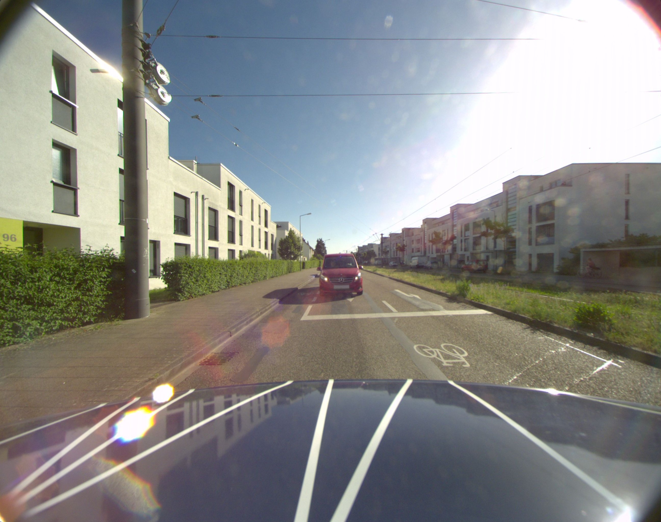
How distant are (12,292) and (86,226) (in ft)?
19.3

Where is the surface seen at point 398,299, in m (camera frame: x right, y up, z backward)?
(2.75, -1.49, -9.54)

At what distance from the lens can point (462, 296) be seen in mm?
8454

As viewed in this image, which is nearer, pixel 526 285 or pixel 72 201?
pixel 72 201

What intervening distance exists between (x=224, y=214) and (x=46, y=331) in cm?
1548

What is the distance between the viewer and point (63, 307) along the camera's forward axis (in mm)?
4666

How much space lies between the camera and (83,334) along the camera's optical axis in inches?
201

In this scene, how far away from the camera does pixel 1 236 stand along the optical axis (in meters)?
6.25

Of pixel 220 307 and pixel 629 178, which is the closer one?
pixel 220 307

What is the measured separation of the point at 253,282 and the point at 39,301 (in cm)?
1207

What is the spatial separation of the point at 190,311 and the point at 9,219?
5262 mm

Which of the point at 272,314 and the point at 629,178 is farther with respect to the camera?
the point at 629,178

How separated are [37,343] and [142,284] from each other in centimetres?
197

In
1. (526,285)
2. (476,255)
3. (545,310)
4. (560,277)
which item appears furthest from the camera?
(476,255)

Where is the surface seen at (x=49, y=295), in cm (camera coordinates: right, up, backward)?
(-532, -61, -437)

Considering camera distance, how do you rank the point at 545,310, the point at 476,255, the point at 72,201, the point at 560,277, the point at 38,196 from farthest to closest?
1. the point at 476,255
2. the point at 560,277
3. the point at 72,201
4. the point at 38,196
5. the point at 545,310

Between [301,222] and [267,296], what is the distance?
25700mm

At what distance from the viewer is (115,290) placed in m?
5.89

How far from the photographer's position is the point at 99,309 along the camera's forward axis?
543 cm

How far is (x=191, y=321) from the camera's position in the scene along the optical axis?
20.4ft

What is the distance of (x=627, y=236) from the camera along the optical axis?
76.8 ft

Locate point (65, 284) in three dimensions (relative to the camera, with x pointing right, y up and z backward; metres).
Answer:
(-5.40, -0.43, -4.72)

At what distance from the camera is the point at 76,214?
804cm
